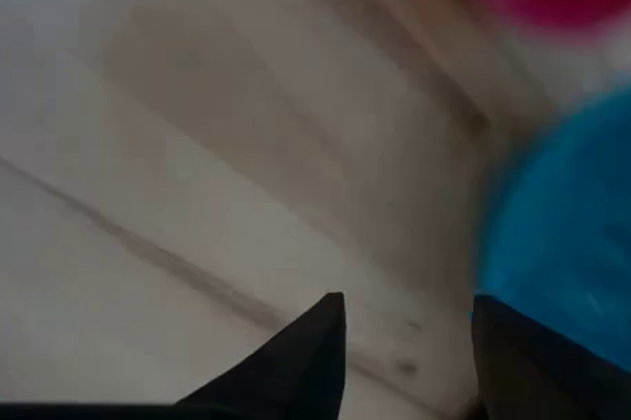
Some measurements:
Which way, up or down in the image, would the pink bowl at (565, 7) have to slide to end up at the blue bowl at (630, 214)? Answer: down
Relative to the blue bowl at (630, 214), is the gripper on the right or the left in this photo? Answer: left
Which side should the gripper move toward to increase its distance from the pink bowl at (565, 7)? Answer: left
